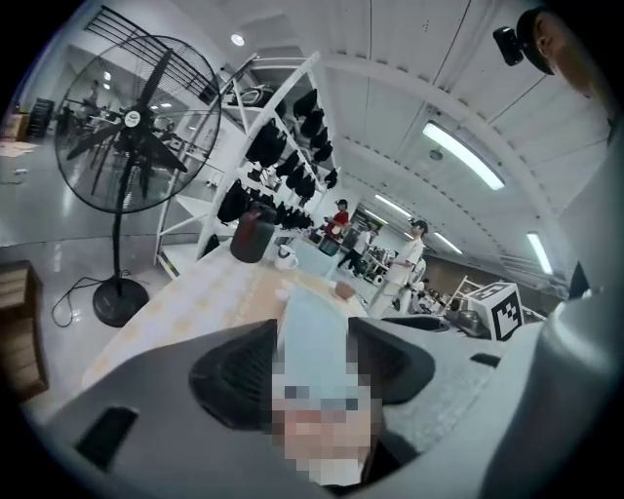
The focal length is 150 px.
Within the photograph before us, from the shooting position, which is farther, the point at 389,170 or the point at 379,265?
the point at 379,265

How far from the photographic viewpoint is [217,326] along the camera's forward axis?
24.0 centimetres

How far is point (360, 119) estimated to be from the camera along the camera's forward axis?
6.696 feet

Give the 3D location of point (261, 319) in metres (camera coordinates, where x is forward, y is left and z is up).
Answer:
(0.327, 0.125, -0.175)

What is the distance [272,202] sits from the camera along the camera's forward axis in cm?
118.3

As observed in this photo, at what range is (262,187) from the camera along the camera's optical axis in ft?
3.316

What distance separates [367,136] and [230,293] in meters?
3.366

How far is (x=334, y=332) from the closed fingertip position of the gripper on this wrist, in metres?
0.348

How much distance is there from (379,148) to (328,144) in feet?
6.273

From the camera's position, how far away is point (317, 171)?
2128 millimetres

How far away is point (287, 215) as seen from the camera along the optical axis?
5.293ft

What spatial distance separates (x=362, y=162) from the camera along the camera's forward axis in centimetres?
346.0

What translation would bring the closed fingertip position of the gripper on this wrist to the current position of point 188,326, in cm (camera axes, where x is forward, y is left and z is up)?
(8.8, 23.2, -9.0)

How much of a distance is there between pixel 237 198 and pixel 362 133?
2.901m

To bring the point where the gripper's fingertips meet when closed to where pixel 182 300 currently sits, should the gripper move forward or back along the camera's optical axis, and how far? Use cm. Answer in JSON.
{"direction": "forward", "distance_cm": 12.5}

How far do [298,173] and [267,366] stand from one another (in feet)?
4.678

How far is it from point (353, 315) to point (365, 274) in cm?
488.6

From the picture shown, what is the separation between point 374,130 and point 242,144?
8.489ft

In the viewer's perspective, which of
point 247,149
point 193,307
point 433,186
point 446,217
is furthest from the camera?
point 446,217

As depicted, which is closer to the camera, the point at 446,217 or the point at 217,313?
the point at 217,313

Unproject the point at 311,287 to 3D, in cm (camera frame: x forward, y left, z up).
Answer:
(62.3, 0.8, -17.6)

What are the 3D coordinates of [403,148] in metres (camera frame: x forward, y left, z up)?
(2.142, -1.636, 1.805)

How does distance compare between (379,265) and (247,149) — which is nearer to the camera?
(247,149)

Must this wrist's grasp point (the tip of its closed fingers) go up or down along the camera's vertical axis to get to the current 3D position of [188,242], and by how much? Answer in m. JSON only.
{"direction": "up", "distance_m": 0.106}

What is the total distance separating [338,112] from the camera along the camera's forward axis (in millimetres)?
2063

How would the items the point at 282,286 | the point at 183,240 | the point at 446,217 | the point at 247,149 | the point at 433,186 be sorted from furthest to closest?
the point at 446,217 → the point at 433,186 → the point at 183,240 → the point at 247,149 → the point at 282,286

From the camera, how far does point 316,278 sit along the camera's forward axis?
743 millimetres
